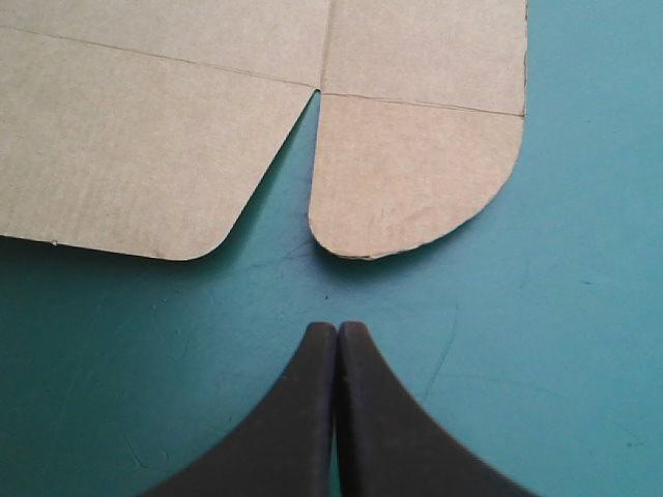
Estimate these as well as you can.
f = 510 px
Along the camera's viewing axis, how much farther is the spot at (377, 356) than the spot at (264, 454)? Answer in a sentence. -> Depth difference is 3 cm.
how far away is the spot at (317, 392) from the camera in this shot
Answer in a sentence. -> Its depth is about 9 cm.
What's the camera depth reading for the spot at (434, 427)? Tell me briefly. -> 8 cm.
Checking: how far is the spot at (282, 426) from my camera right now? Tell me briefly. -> Approximately 8 cm.
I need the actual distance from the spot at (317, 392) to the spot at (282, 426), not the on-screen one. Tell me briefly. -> About 1 cm apart.
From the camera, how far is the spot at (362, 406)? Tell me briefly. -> About 8 cm from the camera.
